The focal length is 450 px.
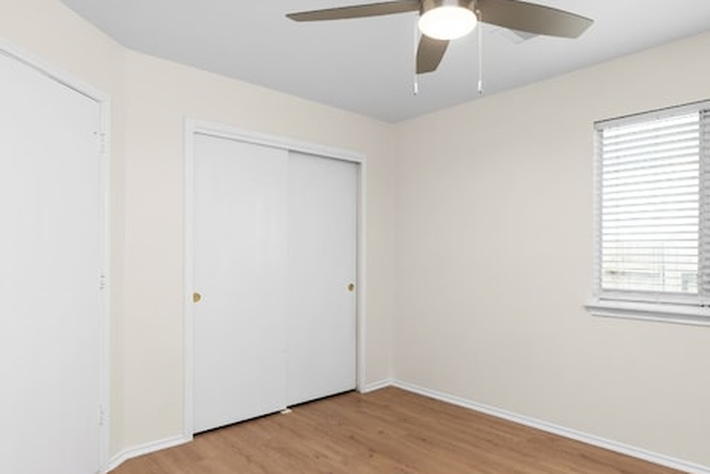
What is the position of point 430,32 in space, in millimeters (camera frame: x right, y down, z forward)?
(285, -757, 1680)

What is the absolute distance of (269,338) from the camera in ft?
12.0

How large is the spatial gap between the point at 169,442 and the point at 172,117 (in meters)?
2.17

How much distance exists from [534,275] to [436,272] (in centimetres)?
98

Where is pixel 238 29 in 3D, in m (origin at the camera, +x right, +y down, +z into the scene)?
(-0.65, -1.17, 2.66)

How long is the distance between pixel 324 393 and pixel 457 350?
126cm

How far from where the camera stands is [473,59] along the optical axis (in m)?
2.92

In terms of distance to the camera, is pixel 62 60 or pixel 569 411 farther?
pixel 569 411

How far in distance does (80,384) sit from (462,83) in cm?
314

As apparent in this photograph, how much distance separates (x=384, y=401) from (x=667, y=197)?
273 cm

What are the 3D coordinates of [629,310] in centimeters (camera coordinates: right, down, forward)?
(177, 48, 274)

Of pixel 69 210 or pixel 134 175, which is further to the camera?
pixel 134 175

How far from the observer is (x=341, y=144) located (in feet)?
13.4

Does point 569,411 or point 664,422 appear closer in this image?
point 664,422

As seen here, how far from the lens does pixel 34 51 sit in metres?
2.29

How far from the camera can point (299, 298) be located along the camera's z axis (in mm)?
3903

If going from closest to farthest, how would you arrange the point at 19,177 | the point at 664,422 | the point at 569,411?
the point at 19,177, the point at 664,422, the point at 569,411

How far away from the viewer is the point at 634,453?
2.69 meters

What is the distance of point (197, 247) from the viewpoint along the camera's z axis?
331 centimetres

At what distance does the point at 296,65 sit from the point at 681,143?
2.53 meters

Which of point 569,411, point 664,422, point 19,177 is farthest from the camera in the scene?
point 569,411

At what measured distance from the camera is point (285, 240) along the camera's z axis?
3767mm

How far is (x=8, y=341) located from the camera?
2.12 meters
